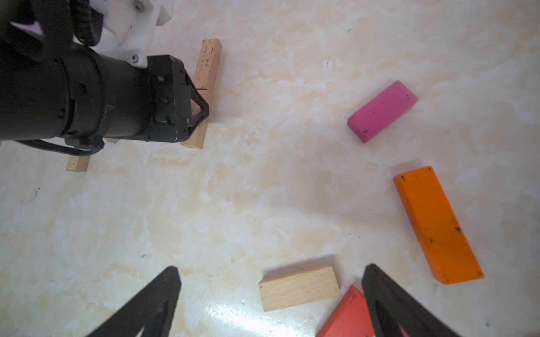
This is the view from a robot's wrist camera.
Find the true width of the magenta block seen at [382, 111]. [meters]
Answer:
0.03
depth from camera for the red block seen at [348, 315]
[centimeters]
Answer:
17
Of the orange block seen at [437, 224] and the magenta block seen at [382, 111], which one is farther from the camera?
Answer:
magenta block
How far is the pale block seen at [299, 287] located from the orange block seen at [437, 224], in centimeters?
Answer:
13
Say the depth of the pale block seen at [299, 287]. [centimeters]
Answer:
18
